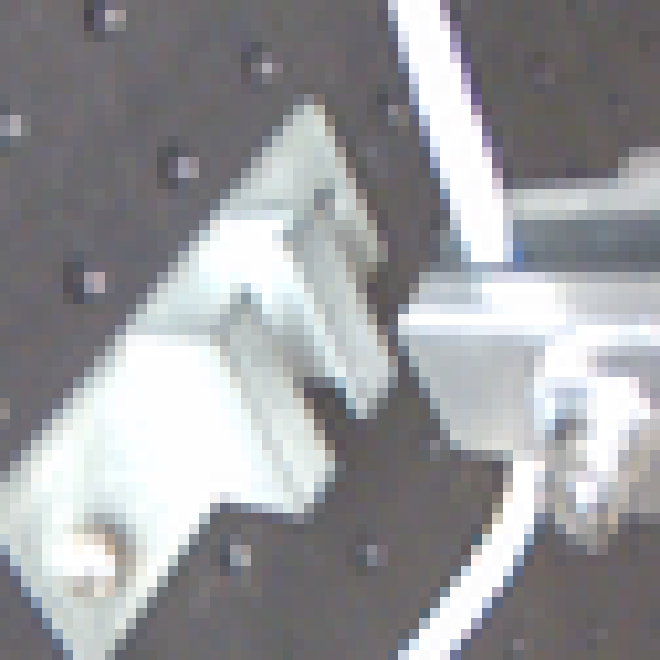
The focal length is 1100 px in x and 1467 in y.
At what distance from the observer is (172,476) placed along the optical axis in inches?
7.54

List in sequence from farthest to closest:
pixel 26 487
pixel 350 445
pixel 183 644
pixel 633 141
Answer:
1. pixel 633 141
2. pixel 350 445
3. pixel 183 644
4. pixel 26 487

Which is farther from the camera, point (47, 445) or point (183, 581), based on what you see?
point (183, 581)

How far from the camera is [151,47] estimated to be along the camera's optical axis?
0.629 feet

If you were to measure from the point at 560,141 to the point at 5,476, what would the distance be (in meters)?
0.159

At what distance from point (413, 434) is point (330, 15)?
69mm

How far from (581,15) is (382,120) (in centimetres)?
7.7

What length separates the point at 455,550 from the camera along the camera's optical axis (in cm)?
24.6

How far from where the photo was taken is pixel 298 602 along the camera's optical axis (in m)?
0.215

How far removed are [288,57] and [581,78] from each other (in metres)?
0.100

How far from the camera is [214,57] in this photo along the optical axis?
7.91 inches

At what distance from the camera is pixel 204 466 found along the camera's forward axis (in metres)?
0.195

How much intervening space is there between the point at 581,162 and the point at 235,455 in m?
0.134

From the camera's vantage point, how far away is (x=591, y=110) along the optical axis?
0.927 ft

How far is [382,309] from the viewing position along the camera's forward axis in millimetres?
231

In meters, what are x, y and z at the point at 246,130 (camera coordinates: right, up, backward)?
(-0.016, 0.028, -0.206)

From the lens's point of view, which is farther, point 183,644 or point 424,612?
point 424,612

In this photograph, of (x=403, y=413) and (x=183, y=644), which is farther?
(x=403, y=413)

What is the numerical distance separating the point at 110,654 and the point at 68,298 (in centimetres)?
4.7

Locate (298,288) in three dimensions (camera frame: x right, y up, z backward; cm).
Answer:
(-0.5, 0.5, -18.2)

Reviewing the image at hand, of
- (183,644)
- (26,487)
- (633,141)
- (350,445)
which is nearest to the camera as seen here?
(26,487)

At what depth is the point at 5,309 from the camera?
173mm

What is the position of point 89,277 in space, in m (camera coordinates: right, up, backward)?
(-0.041, 0.007, -0.184)
